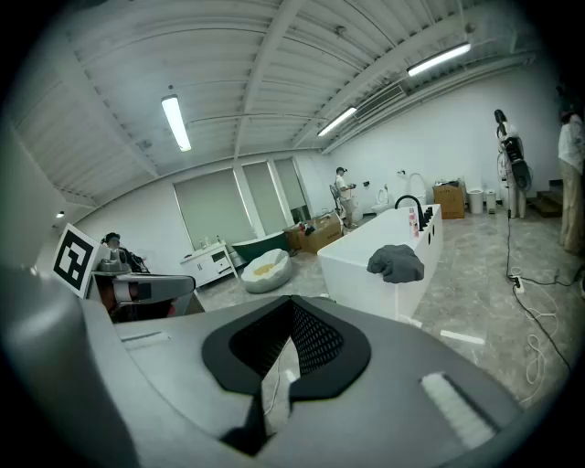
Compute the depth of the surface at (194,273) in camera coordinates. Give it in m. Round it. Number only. 2.3
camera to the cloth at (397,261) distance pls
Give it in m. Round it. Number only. 0.5
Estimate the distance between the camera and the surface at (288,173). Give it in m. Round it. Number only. 4.0
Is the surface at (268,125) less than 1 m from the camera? No
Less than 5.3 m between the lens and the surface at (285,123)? Yes
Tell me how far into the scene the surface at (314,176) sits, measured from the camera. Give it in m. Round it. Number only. 4.2
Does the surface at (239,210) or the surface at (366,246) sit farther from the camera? surface at (239,210)
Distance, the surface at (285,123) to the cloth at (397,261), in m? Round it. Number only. 3.3
